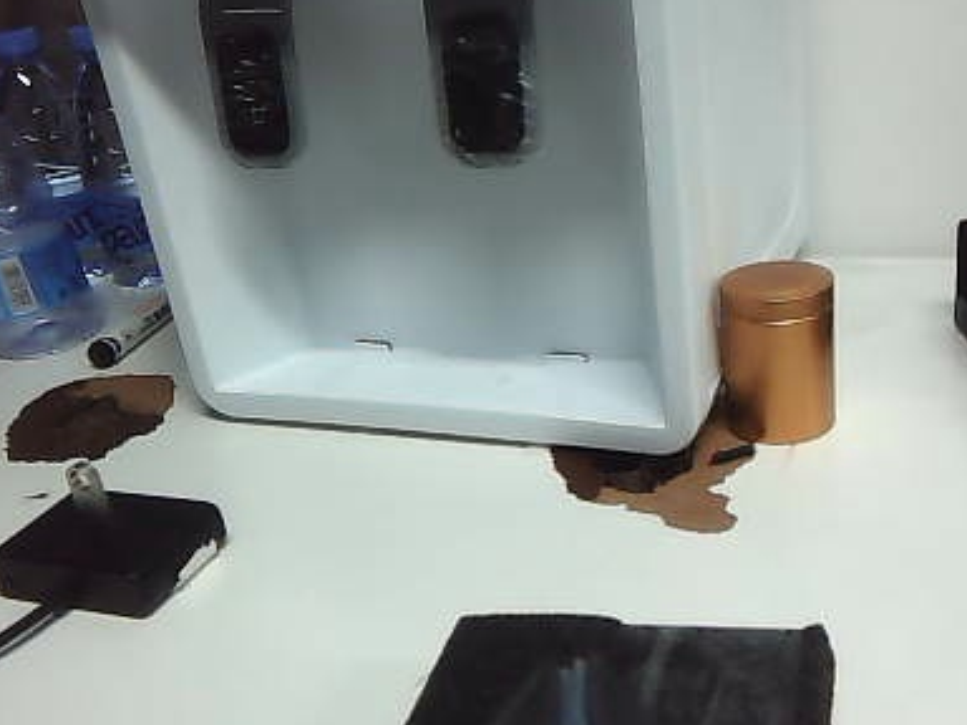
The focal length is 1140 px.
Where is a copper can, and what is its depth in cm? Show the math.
Position in the image: (774, 323)
Endpoints: (775, 263), (775, 441)
Apparent size = 441 − 263 = 178 px
Physical size ≈ 7.4 cm
Depth = focal length × physical size / apparent size = 1140 × 7.4 / 178 = 47.4 cm
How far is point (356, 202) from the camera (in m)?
0.51
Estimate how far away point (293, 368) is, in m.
0.55
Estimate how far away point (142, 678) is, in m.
0.38
